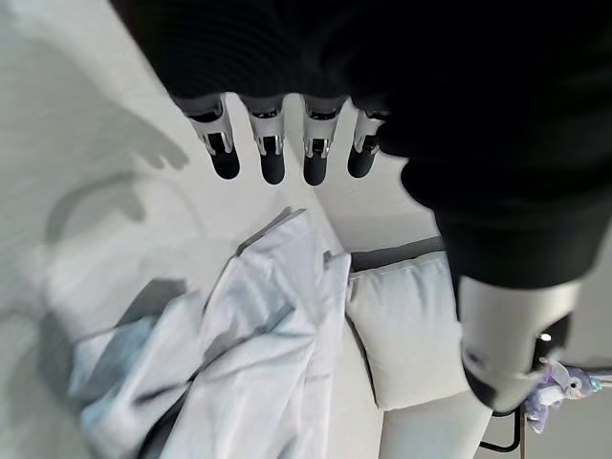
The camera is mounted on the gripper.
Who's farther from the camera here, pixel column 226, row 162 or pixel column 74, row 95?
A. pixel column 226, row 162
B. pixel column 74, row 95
B.
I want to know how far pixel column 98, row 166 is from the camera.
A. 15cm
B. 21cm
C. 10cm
B.
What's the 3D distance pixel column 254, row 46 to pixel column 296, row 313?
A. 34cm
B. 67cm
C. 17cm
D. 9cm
A.
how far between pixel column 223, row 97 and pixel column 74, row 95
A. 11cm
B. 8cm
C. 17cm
C.
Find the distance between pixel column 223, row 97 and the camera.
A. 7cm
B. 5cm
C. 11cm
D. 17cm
C.
